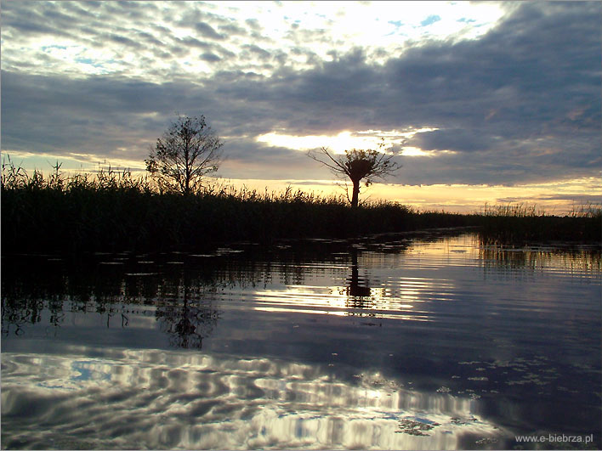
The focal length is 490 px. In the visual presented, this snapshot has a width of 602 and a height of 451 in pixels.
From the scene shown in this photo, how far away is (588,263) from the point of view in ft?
30.8

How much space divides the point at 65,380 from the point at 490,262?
8.57m

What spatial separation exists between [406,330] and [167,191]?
1082 centimetres

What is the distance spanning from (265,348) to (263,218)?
13690 mm

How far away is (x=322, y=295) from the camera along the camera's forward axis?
17.0 ft

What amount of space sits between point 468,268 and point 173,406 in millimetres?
6894

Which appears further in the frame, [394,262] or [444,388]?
[394,262]

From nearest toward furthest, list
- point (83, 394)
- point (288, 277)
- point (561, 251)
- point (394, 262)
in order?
point (83, 394) < point (288, 277) < point (394, 262) < point (561, 251)

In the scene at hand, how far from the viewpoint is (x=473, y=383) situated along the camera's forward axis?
249cm

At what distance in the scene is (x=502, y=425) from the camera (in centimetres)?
206

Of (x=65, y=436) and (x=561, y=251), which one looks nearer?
(x=65, y=436)

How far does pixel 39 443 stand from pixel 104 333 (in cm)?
155

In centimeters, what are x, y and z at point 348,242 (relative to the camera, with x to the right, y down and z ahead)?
(157, 57, 1631)

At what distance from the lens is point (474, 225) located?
192 feet

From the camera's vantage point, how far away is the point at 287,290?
18.0ft

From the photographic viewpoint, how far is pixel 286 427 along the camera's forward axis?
6.57 ft

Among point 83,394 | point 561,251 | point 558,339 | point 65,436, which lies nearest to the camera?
point 65,436

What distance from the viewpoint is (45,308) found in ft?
13.5

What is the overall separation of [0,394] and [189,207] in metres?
11.1

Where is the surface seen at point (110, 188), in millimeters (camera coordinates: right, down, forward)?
(-4430, -868, 11394)

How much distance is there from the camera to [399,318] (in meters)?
4.01

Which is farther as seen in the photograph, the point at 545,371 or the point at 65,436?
the point at 545,371

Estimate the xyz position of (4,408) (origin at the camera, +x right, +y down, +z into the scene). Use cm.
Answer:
(-129, 80, 214)
